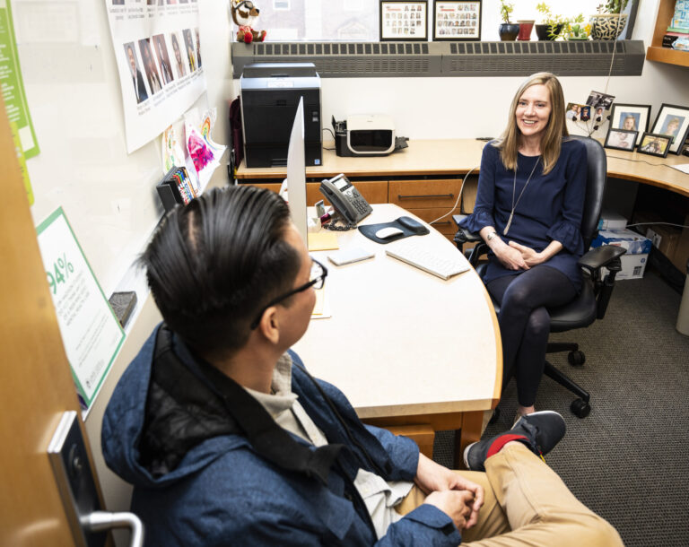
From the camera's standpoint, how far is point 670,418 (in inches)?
88.7

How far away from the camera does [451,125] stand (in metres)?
3.56

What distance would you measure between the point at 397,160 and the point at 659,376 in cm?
169

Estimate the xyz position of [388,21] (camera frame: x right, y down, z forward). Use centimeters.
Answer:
(27, -154, 341)

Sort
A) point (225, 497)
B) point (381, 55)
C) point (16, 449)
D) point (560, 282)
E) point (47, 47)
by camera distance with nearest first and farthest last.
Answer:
point (16, 449) < point (225, 497) < point (47, 47) < point (560, 282) < point (381, 55)

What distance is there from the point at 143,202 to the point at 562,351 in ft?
6.44

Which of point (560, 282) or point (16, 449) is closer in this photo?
point (16, 449)

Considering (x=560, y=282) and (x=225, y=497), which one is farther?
(x=560, y=282)

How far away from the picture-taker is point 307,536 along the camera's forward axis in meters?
0.79

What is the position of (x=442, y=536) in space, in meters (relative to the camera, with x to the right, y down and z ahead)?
(0.18, 0.49, 1.03)

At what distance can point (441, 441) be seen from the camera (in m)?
2.13

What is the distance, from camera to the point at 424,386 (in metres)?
1.27

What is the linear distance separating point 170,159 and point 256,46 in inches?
74.5

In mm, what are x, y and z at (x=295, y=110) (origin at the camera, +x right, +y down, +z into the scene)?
(-257, -855, 2930)

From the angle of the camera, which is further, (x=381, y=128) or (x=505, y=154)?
(x=381, y=128)

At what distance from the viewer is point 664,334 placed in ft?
9.27

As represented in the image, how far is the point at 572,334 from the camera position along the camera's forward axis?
287 cm

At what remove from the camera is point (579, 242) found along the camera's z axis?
2.26m

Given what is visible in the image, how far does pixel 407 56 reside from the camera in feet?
11.1

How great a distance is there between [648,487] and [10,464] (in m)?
2.05

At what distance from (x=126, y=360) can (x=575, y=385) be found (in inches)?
72.0

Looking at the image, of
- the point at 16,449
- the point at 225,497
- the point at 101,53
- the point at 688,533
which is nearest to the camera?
the point at 16,449

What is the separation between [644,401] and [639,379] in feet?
0.52
